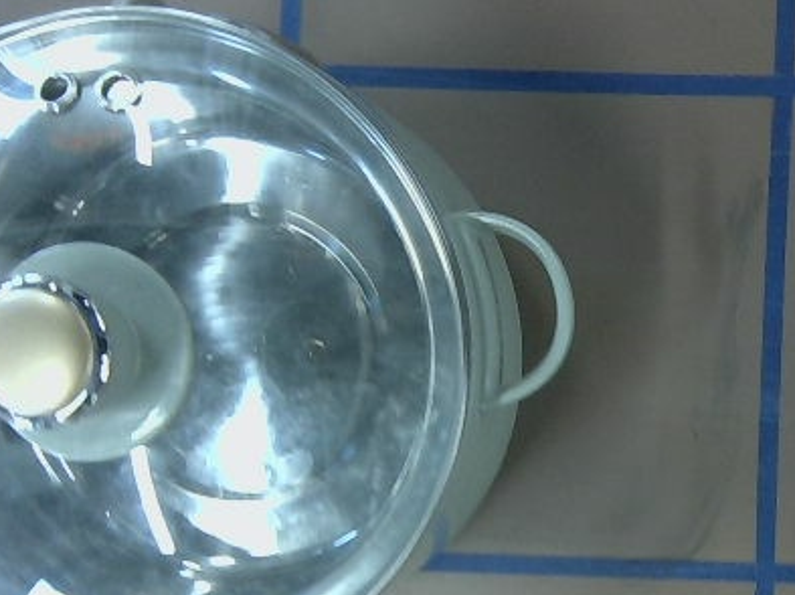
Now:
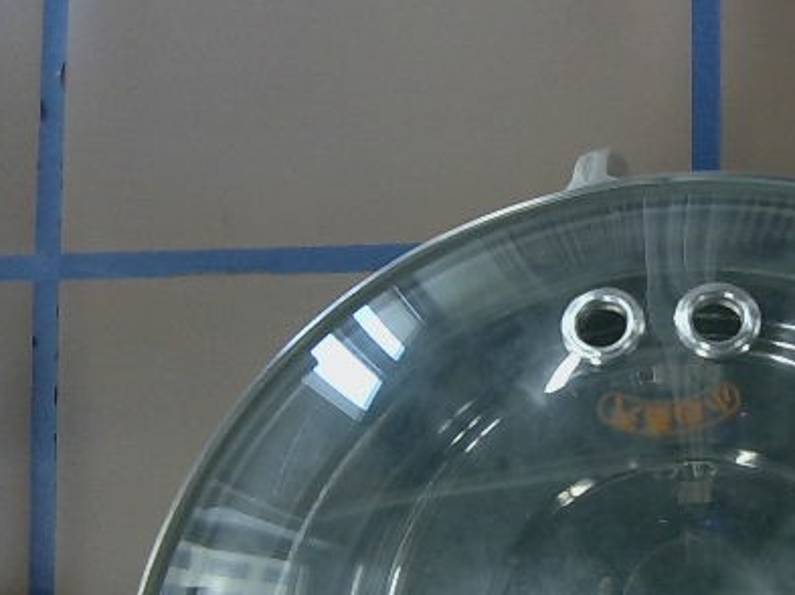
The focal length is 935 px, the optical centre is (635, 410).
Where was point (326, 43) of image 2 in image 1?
out of view
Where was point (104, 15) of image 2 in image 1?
out of view
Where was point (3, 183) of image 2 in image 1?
out of view
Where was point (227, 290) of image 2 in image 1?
out of view
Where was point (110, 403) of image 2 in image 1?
out of view
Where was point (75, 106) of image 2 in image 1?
out of view
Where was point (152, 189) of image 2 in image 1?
out of view
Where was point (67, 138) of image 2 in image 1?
out of view
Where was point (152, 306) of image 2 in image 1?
out of view
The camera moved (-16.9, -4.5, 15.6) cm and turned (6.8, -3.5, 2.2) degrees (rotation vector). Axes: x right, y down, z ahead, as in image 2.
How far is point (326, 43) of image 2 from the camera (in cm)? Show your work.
Same point in image 1: out of view, so can't triangulate
Estimated depth: about 33.9 cm
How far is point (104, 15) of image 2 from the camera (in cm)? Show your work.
Same point in image 1: out of view, so can't triangulate
Estimated depth: about 34.6 cm
